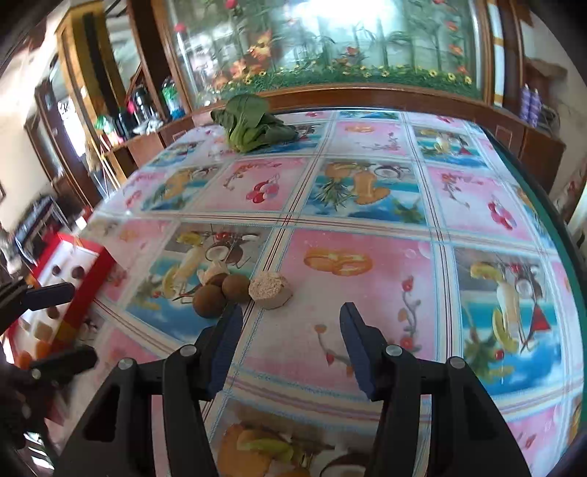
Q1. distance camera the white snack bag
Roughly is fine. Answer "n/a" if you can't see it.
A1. n/a

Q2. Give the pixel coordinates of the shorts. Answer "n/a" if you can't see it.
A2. n/a

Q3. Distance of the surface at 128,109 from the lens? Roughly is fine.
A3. Roughly 49 in.

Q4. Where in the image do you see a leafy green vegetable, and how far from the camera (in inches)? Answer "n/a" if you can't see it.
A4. 253,127, 13 in

